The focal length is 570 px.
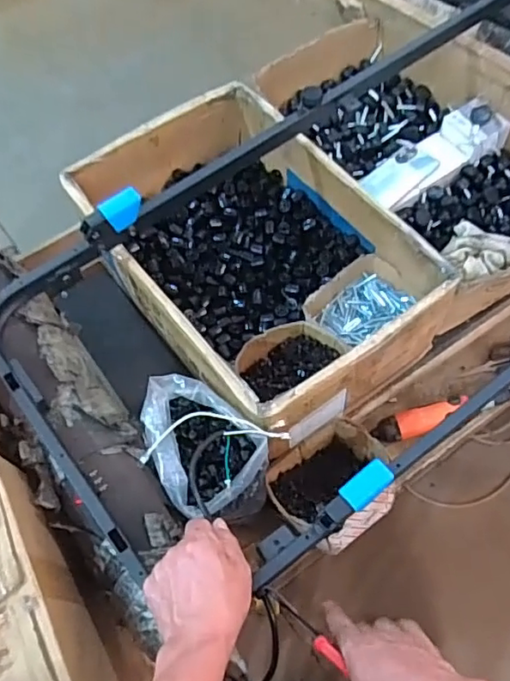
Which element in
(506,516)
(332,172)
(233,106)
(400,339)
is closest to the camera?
(400,339)

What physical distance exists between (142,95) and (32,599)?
6.395ft

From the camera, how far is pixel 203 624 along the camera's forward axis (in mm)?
471

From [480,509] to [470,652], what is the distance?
35.3 cm

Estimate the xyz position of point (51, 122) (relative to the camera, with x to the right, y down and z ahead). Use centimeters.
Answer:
(-68.7, -72.6, 205.5)

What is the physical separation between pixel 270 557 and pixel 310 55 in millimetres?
936

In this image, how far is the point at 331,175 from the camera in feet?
2.946

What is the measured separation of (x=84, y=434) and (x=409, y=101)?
0.867 metres

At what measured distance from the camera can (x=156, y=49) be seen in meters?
2.120

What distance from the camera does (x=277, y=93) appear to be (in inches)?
43.90

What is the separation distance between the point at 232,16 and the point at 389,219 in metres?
1.681

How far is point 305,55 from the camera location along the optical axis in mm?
1117

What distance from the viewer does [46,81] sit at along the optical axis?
209.6 centimetres

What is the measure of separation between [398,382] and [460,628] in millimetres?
829

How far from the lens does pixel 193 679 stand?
1.394ft

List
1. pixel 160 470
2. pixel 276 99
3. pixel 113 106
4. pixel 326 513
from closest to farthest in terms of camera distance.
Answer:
pixel 326 513
pixel 160 470
pixel 276 99
pixel 113 106

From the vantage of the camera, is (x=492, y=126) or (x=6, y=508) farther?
(x=492, y=126)

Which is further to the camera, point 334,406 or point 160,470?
point 334,406

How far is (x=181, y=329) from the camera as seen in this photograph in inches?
29.71

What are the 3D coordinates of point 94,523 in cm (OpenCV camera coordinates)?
(-17.3, 19.8, 59.9)

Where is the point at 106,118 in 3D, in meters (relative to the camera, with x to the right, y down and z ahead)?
(-0.514, -0.759, 2.111)

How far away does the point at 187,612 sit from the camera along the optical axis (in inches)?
18.91

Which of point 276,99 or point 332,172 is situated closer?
point 332,172
